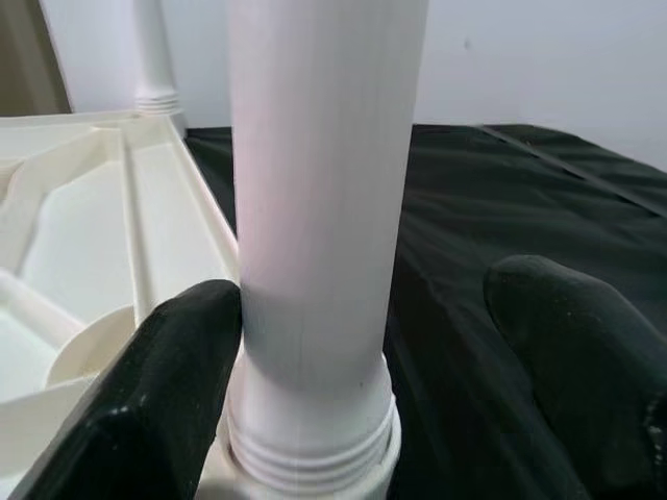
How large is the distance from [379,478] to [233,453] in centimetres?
3.5

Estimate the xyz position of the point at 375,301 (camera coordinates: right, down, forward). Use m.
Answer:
(0.009, 0.012, 0.089)

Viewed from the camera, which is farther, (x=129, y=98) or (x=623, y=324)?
(x=129, y=98)

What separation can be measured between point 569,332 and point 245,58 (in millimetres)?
72

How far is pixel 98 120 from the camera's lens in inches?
17.62

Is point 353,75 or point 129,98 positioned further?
point 129,98

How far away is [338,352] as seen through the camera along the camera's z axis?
0.088 metres

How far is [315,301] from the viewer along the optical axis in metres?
0.082

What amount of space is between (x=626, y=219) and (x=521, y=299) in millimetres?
411

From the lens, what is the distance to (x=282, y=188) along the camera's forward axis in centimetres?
7.6

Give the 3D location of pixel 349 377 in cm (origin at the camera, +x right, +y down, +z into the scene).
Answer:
(0.3, 2.9, 9.2)

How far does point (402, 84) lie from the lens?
7.4 cm

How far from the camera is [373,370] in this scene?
96 millimetres

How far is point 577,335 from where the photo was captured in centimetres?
6.8

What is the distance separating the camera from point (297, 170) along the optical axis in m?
0.073

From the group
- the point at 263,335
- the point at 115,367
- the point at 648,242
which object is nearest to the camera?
the point at 115,367

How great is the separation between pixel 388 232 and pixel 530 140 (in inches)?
23.28

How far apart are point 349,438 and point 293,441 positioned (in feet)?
0.042

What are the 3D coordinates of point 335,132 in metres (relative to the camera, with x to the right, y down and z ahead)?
(0.000, -0.019, 0.070)

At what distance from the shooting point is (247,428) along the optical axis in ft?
0.308

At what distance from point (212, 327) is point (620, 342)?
0.220ft

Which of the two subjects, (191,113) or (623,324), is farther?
(191,113)

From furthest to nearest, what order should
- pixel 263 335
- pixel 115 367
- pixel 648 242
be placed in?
pixel 648 242 → pixel 263 335 → pixel 115 367
